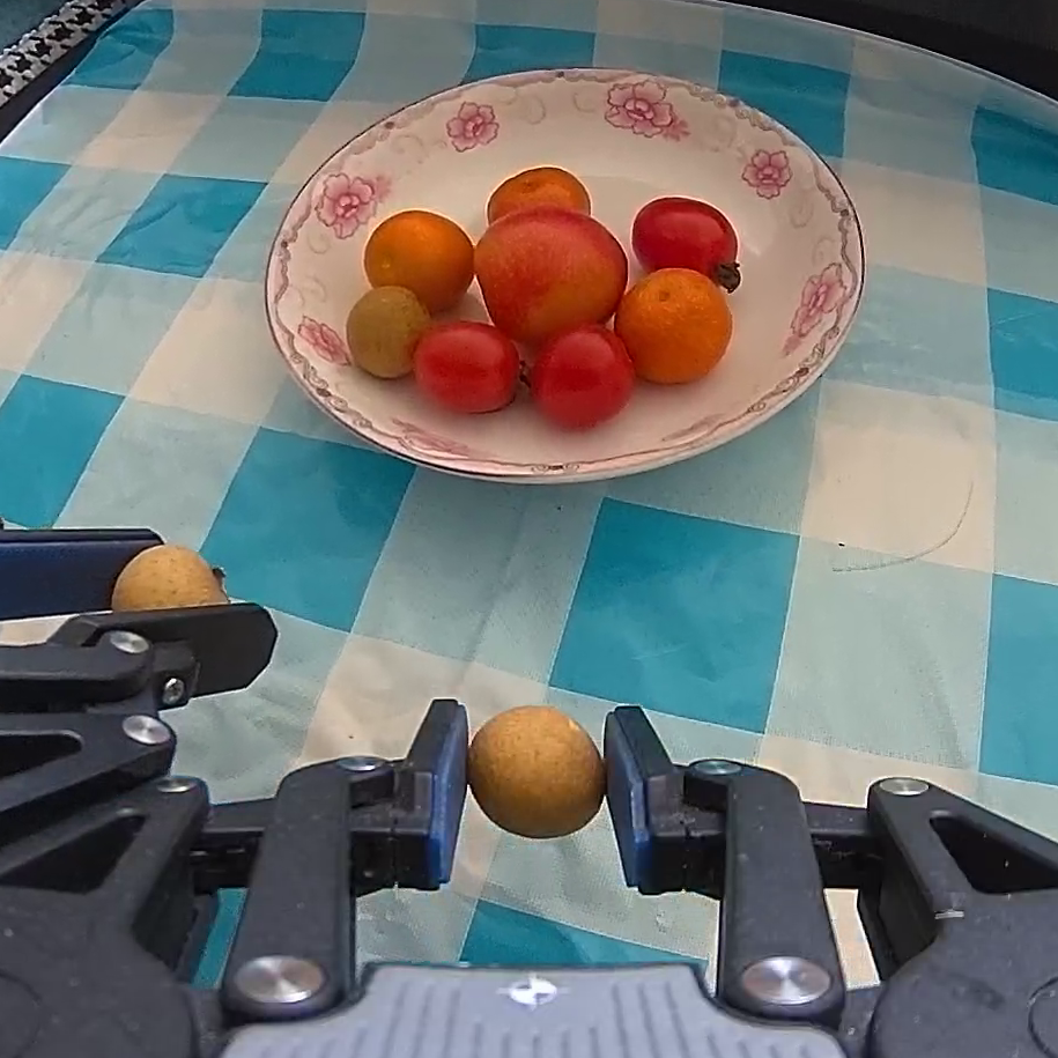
In a re-render with exponential distance fog, which would show stronger contrast, the rounder tan fruit at [532, 768] or the larger orange-red fruit at [552, 272]? Return JSON.
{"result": "the rounder tan fruit"}

If this photo were converted to a disparity image with closer points shown lighter, which would be lighter, the rounder tan fruit at [532, 768] or the larger orange-red fruit at [552, 272]? Return JSON.
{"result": "the rounder tan fruit"}

Which way do you tap the larger orange-red fruit at [552, 272], left or right in this view, to close the gap between it and the yellow-green fruit at [391, 318]? Return JSON.
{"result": "left"}

If the yellow-green fruit at [391, 318] were pushed sideways until it fit snugly against the larger orange-red fruit at [552, 272], which way would it travel in the photo, right or left? Return JSON.
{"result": "right"}

